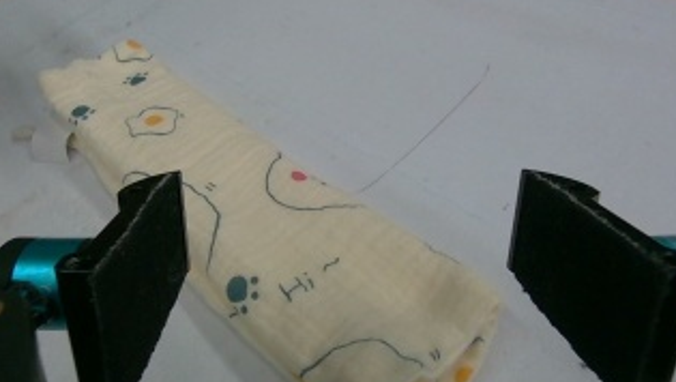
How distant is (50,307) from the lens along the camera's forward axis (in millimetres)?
67

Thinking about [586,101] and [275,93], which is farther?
[275,93]

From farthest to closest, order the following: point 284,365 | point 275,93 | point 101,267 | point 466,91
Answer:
point 275,93
point 466,91
point 284,365
point 101,267

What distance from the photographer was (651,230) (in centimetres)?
19.7

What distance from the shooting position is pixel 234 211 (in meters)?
0.201

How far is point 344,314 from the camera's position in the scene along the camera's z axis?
0.164 metres

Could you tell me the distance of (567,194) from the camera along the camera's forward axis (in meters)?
0.089

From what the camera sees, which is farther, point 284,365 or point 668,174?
point 668,174

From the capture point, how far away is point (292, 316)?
6.54 inches

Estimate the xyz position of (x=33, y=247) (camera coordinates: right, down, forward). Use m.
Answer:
(-0.049, 0.009, 0.072)

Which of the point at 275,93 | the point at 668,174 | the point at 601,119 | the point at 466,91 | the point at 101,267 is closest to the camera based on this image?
the point at 101,267

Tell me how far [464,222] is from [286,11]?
0.225 meters

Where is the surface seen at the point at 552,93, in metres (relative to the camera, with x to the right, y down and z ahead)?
(0.112, -0.052, 0.254)

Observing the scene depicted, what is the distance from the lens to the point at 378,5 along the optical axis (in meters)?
0.335

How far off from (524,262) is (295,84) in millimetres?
214

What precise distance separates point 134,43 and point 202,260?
192mm

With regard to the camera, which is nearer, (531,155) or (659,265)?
(659,265)

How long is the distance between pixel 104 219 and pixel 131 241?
0.615 ft

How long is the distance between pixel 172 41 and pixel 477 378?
0.307 meters

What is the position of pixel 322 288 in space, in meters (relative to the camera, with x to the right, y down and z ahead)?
(-0.006, 0.036, 0.175)

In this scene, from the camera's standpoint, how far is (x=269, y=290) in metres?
0.174

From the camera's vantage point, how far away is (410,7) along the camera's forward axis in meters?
0.327
